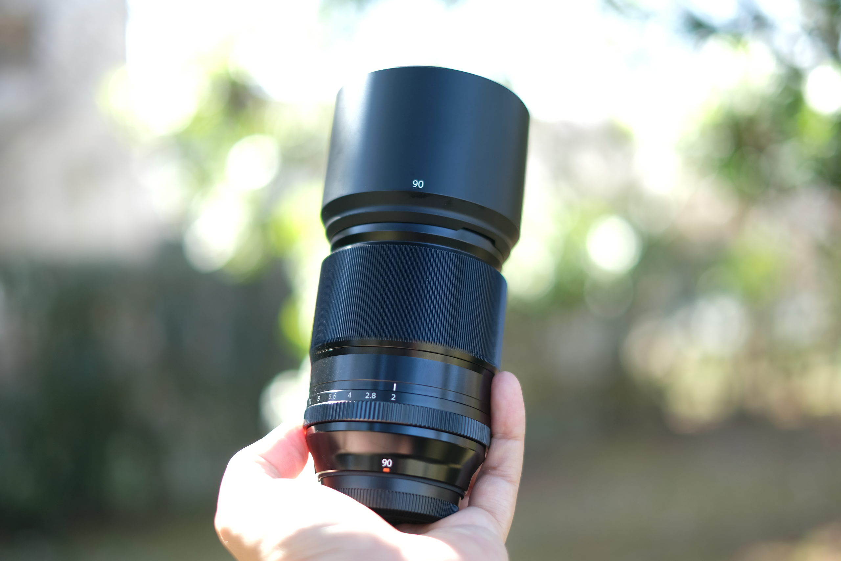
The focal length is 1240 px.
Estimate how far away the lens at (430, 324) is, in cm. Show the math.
Opposite edges: (433, 67), (395, 523)
Physical size ≈ 18.3 cm
Size in the image = √((433 - 395)² + (523 - 67)²) = 458 px
Distance = focal length × physical size / size in the image = 1240 × 18.3 / 458 = 49.5 cm
